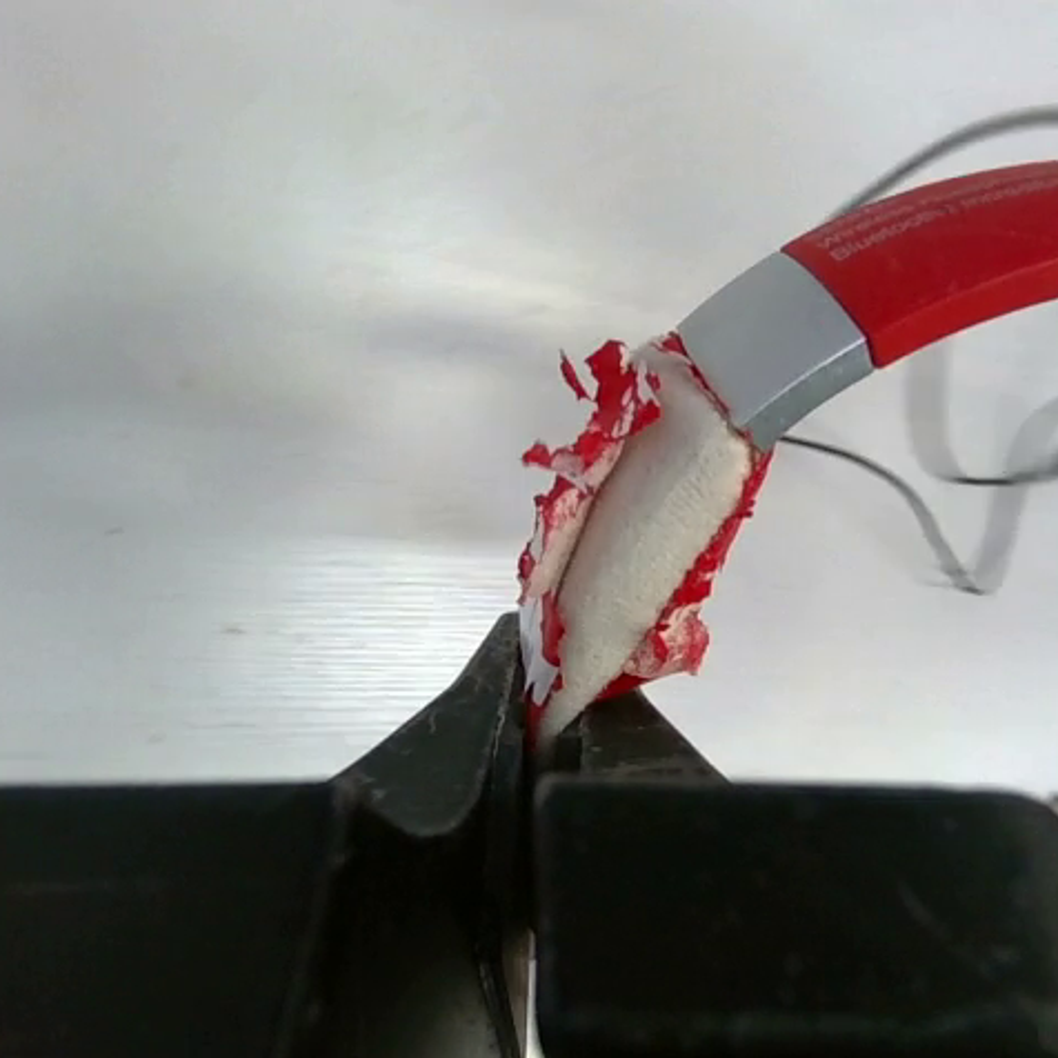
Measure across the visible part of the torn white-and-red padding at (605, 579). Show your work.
True size ≈ 4.5 cm
Edges: (553, 737), (683, 350)
Apparent size = √((683 - 553)² + (737 - 350)²) = 408 px
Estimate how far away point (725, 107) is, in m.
0.30
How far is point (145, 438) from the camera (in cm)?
25.8
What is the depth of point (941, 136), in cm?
32.8
